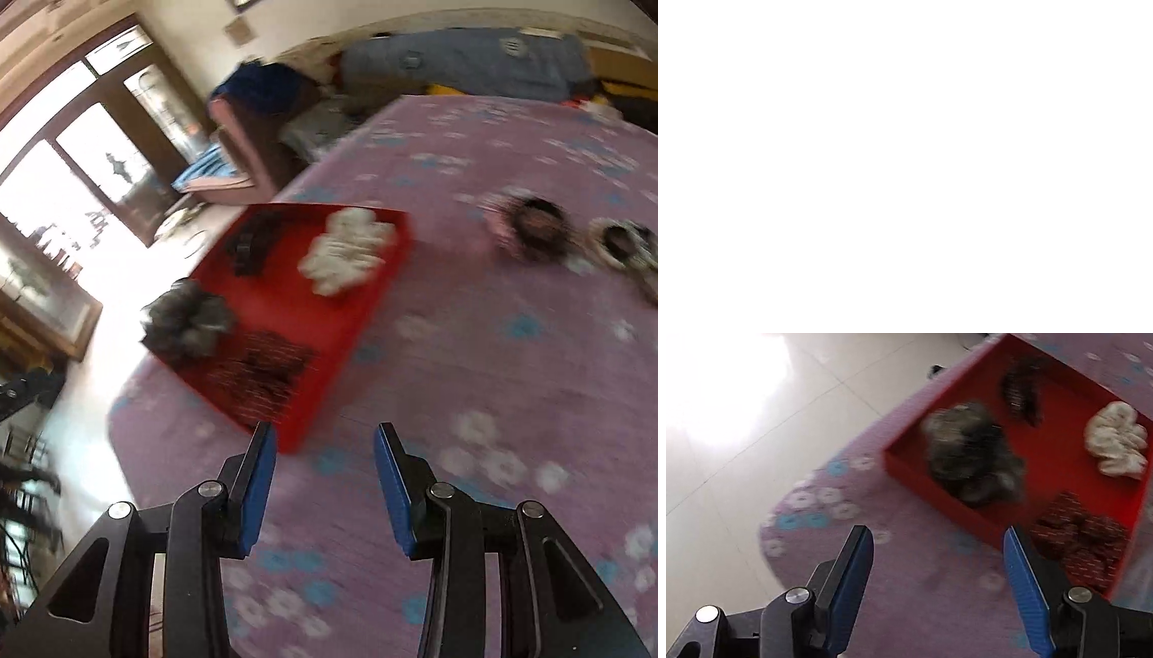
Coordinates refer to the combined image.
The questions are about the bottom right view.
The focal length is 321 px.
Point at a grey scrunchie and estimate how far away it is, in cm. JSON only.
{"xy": [973, 461], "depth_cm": 26.9}
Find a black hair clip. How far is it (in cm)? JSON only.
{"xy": [1020, 394], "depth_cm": 32.8}
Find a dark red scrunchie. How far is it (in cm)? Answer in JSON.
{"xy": [1083, 540], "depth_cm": 25.0}
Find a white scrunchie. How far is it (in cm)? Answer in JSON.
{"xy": [1117, 441], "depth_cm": 31.0}
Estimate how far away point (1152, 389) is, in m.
0.42
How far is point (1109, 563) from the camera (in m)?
0.24
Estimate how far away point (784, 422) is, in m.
1.31
